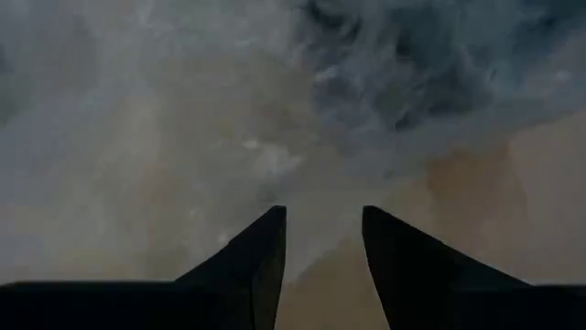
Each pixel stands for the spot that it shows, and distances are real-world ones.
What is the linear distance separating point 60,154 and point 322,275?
188mm

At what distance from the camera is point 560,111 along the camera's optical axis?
151 mm

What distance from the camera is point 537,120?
152 millimetres

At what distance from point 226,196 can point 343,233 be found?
68 millimetres

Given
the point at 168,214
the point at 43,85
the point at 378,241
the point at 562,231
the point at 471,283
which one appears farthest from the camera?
the point at 43,85

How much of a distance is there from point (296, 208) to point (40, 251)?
15.9 cm

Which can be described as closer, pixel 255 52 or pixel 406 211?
pixel 406 211

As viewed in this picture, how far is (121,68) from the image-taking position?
208 millimetres

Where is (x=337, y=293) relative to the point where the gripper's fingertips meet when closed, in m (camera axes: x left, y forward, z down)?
(-0.011, 0.035, 0.043)

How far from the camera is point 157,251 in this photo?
0.17 meters

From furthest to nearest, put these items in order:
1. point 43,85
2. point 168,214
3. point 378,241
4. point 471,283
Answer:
point 43,85 > point 168,214 > point 378,241 > point 471,283

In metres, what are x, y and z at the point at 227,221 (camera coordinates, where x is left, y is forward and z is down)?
(0.038, 0.164, 0.030)

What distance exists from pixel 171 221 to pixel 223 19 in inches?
5.48

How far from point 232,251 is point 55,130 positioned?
0.675 ft

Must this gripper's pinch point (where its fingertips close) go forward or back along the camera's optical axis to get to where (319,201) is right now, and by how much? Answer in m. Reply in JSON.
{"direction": "forward", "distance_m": 0.050}

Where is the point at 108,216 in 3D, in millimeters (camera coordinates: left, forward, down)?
(113, 177, 29)

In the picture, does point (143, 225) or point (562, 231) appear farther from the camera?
point (143, 225)

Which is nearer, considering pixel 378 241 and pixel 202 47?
pixel 378 241

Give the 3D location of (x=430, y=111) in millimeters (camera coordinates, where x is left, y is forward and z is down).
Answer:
(-75, 163, -31)

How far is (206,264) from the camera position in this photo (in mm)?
64

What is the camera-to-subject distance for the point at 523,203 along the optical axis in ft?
0.47

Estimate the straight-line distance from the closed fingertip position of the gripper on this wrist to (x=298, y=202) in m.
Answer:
0.05

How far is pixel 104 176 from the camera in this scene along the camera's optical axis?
0.19 meters

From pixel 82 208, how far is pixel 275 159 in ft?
0.41

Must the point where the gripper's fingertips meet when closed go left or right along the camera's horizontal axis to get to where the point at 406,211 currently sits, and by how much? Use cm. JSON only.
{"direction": "right", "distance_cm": 4.7}

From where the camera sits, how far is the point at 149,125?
0.626 feet

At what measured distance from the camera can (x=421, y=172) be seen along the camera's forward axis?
155 millimetres
